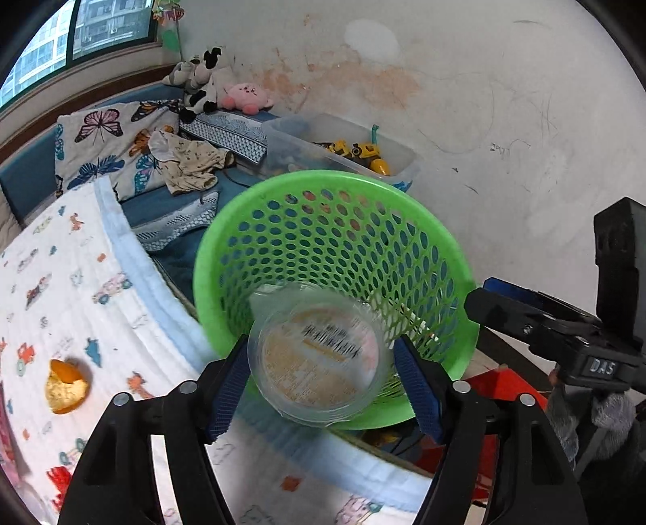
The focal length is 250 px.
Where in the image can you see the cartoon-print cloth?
(61, 283)

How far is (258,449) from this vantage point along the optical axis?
0.446 ft

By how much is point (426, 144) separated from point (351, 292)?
58.7 centimetres

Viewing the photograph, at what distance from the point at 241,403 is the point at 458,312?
0.212 metres

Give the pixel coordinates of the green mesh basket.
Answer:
(404, 210)

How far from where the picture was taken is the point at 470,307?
117mm

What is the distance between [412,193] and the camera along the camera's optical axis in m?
0.801

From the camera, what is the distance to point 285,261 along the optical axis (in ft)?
1.171

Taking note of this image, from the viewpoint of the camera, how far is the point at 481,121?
1.706 feet

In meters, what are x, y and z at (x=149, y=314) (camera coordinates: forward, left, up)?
(0.176, 0.149, -0.034)

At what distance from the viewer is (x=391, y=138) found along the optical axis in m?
0.724

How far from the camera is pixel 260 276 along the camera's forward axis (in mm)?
329

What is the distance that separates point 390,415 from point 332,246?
0.863ft

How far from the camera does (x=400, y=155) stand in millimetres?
718

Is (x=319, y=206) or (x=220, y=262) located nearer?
(x=220, y=262)

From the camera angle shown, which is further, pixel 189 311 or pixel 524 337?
pixel 189 311

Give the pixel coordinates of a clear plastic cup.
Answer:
[319, 364]

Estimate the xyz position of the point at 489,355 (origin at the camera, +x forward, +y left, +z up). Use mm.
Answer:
(977, -828, -398)

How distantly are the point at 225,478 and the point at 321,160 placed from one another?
2.146 ft

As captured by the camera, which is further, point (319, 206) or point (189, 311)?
point (319, 206)
